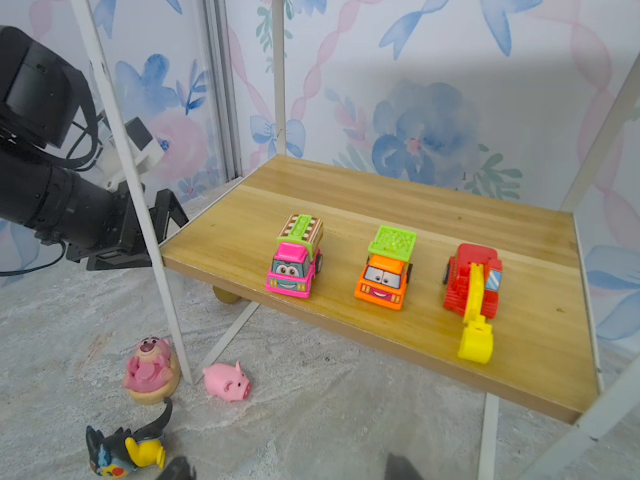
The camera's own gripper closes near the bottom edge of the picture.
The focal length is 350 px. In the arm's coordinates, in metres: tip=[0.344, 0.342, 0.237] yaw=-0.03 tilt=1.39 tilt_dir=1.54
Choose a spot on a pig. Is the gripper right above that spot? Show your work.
Pig: pixel (226, 382)
Where the gripper would land: below the image
Error right in the image ≈ -0.060 m
Error up in the image ≈ 0.173 m
Image right, in the arm's axes = (cos(yaw), sin(yaw)) = (cos(-0.03), sin(-0.03)) = (1.000, -0.030)
Image up, in the arm's axes = (-sin(yaw), cos(yaw)) = (0.030, 1.000)
Move = error right · image right + error up · image up = -0.060 · (1.000, -0.030) + 0.173 · (0.030, 1.000) = (-0.055, 0.175) m
New position = tip + move = (0.344, 0.342) + (-0.055, 0.175) = (0.289, 0.517) m
Length of the move = √((-0.055)² + 0.175²) = 0.183 m
Lined up (within 0.02 m)? 0.183 ≥ 0.02, so no
